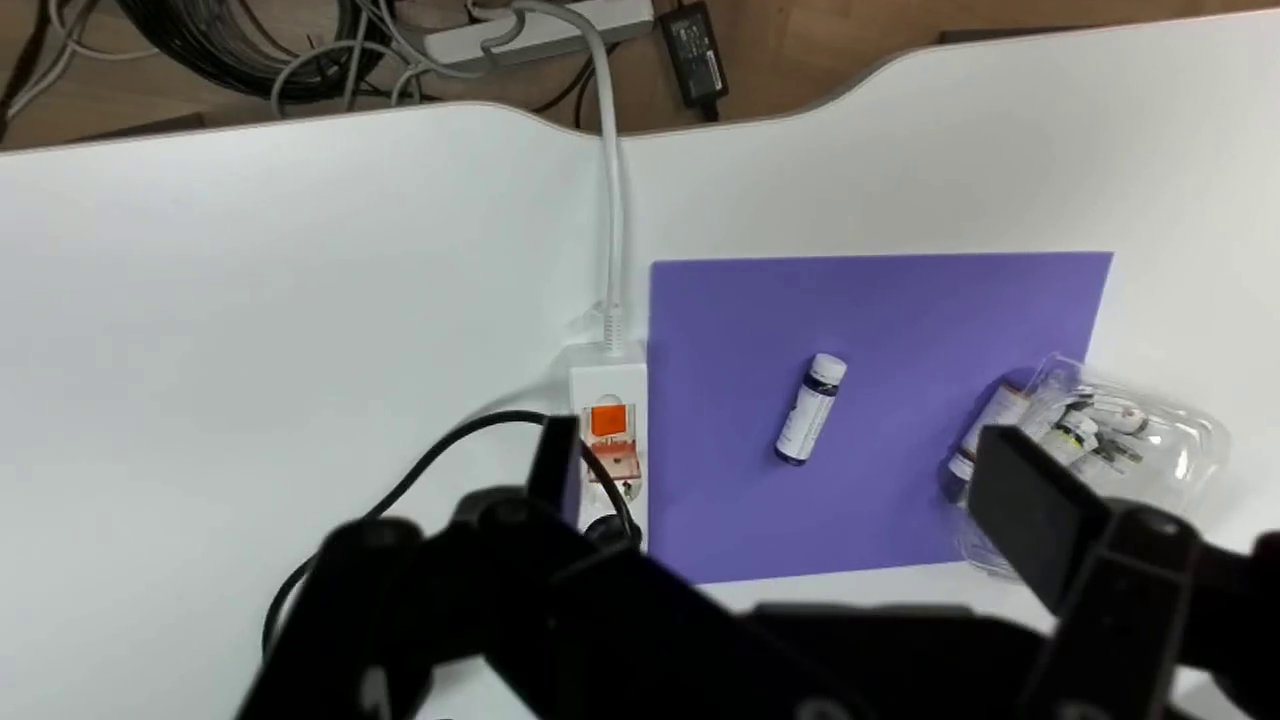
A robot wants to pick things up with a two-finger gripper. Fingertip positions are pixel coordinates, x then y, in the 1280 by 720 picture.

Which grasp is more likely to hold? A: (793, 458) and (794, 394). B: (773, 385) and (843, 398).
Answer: B

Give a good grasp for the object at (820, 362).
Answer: [[769, 393], [837, 411]]

